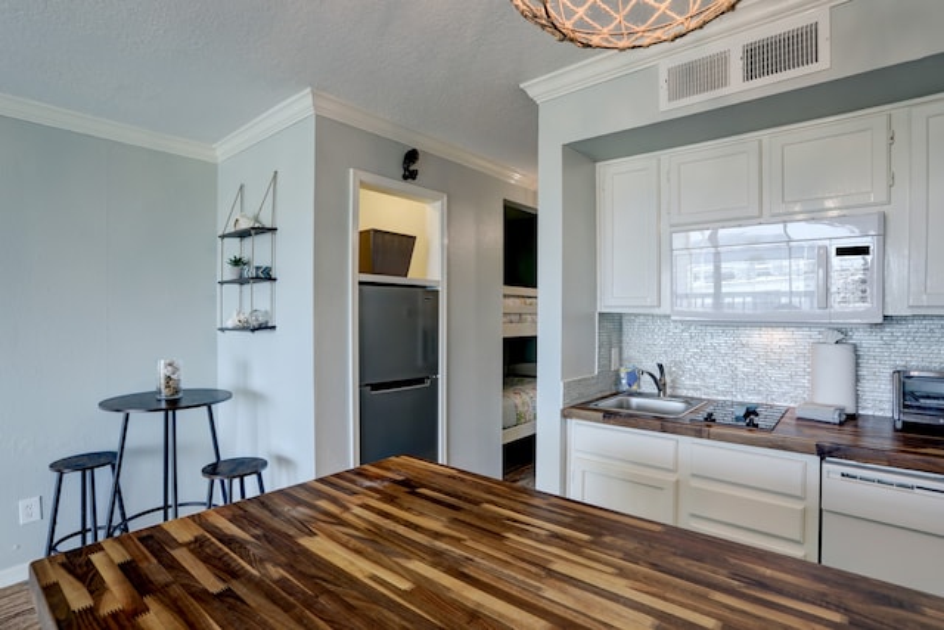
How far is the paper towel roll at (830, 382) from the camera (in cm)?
222.3
